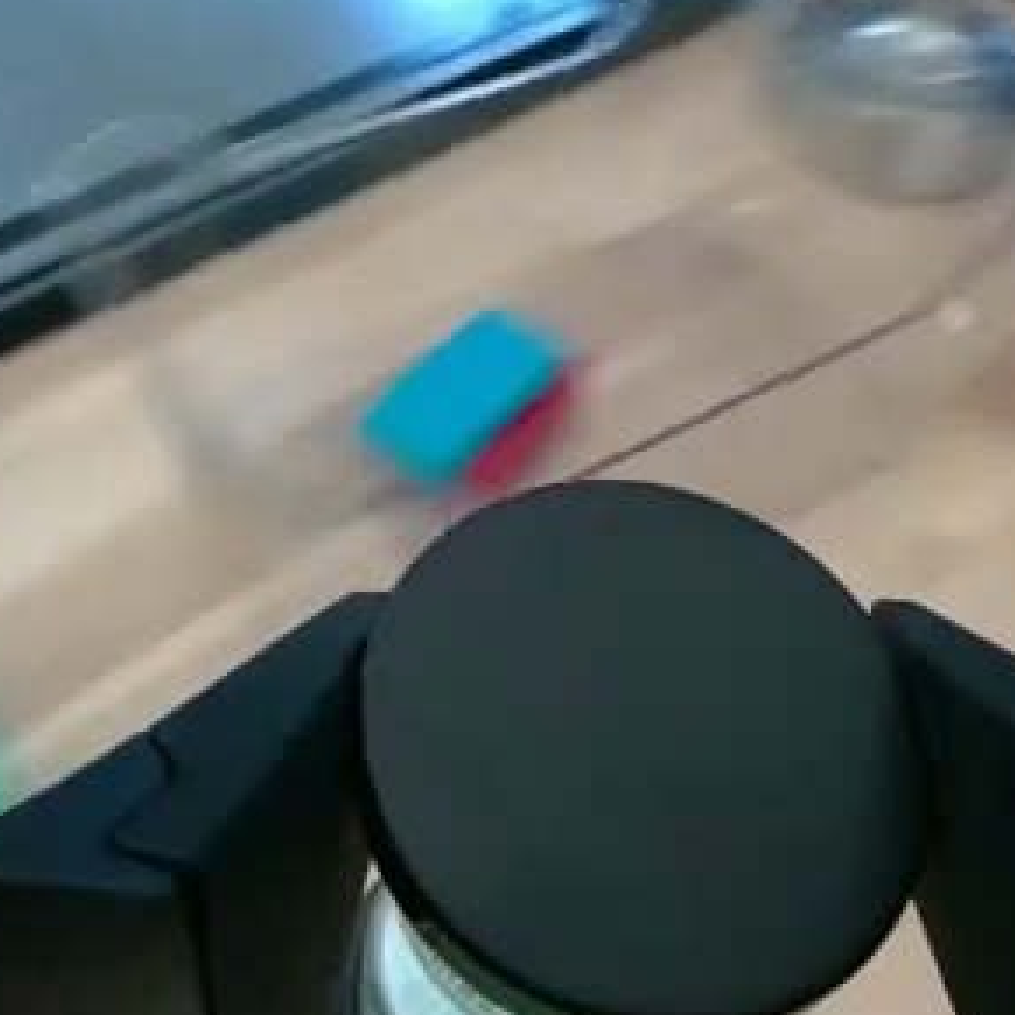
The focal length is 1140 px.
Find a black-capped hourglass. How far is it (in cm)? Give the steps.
Position in the image: (621, 726)
Opposite edges: (369, 773), (918, 773)
Size in the image = 918 - 369 = 549 px
Physical size ~ 4.3 cm
Depth = focal length * physical size / size in the image = 1140 * 4.3 / 549 = 8.9 cm
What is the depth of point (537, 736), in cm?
8.9
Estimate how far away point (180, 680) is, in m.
0.33
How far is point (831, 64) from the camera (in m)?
0.51
